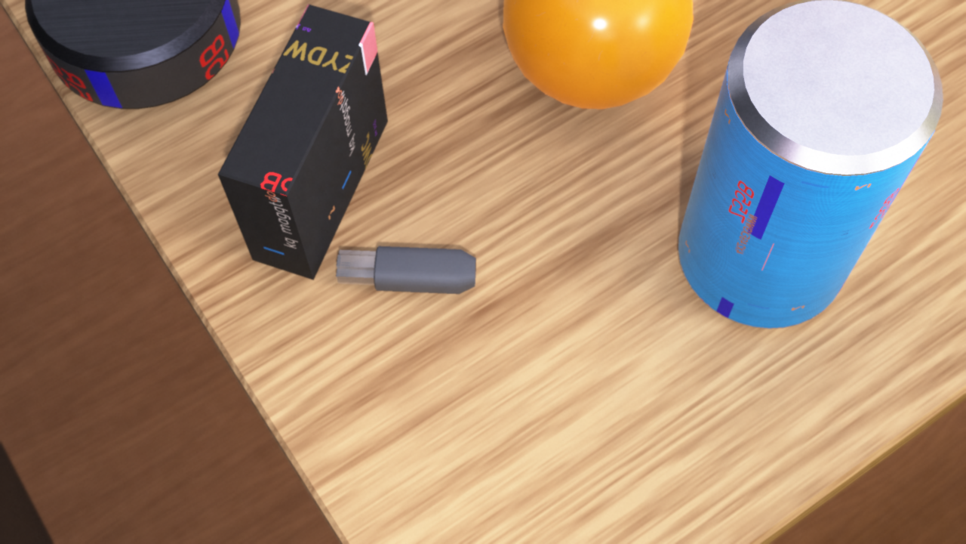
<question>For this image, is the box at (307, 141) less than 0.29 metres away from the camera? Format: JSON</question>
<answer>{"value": false}</answer>
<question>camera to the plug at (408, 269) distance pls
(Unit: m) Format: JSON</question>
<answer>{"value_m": 0.459}</answer>
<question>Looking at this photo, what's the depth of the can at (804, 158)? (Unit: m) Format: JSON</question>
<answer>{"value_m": 0.355}</answer>
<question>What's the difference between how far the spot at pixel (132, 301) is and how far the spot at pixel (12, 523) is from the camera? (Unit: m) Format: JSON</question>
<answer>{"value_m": 0.265}</answer>
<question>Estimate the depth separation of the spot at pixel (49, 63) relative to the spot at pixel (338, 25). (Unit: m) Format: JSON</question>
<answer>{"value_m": 0.077}</answer>
